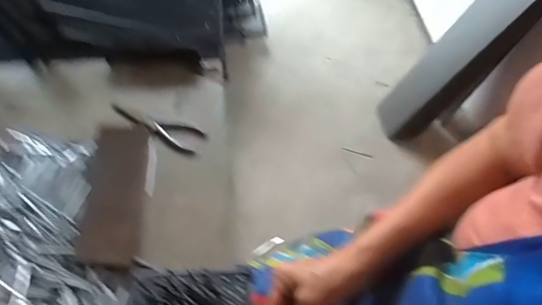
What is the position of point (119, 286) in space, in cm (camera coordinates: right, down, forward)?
(-21.4, 18.9, 53.9)

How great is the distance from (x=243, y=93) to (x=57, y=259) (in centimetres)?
96.6

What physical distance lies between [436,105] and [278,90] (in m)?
0.56

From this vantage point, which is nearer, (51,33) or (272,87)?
(51,33)

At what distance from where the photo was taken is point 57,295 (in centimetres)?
51.1

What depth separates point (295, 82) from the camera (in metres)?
1.48

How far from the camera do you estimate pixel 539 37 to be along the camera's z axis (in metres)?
1.02

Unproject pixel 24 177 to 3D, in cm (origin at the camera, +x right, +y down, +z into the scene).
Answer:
(-40.0, 4.0, 62.2)

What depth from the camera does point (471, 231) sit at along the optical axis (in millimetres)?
319

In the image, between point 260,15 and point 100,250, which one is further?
point 260,15

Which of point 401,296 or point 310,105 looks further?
point 310,105

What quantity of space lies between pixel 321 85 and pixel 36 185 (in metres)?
1.11

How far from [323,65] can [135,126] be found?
981 millimetres

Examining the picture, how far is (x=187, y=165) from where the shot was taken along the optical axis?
0.65 metres

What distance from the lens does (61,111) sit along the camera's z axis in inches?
27.58

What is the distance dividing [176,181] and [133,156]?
92 millimetres

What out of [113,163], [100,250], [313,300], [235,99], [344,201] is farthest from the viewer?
[235,99]

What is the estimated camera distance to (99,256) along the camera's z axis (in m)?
0.54

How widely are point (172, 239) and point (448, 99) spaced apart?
97.6 cm

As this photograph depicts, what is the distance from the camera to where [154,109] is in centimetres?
70.5

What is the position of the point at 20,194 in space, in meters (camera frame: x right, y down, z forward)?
(-0.391, 0.066, 0.599)

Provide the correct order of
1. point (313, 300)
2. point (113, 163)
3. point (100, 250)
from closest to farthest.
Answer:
point (313, 300), point (100, 250), point (113, 163)

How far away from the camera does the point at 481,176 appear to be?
1.331 ft
